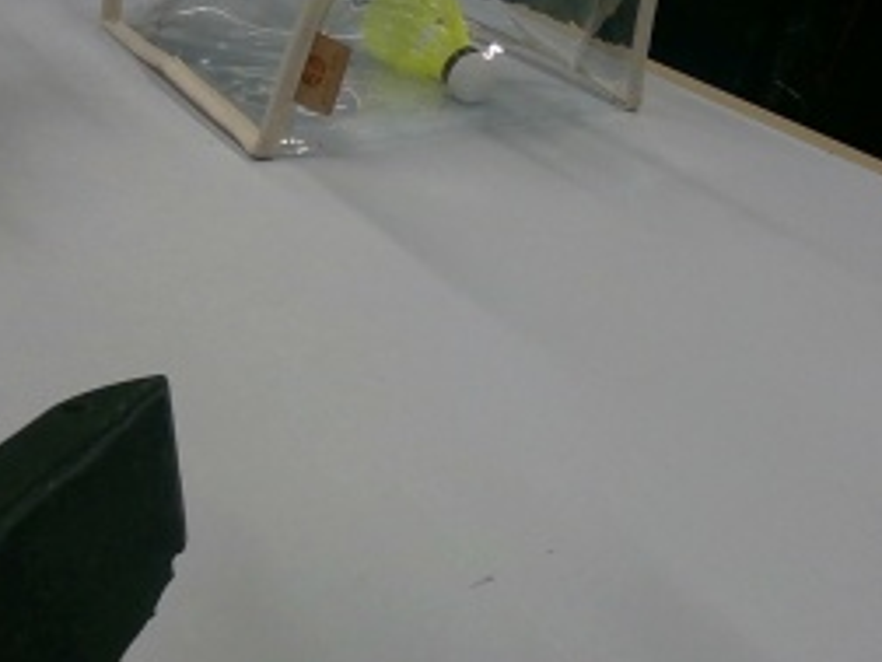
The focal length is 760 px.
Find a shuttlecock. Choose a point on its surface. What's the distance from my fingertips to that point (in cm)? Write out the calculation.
Where the fingertips would meet: at (541, 400), depth: about 11.2 cm
Shuttlecock: at (418, 40), depth: about 43.6 cm
Ahead = object depth - fingertip depth = 43.6 - 11.2 = 32.4 cm
Right of the fingertips: about -4.5 cm
Down from the fingertips: about -18.8 cm
Straight-line distance = sqrt(ahead^2 + right^2 + down^2) = sqrt(32.4^2 + (-4.5)^2 + (-18.8)^2) = 37.7 cm
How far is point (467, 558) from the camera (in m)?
0.183
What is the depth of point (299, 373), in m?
0.228
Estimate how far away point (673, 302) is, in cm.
29.2
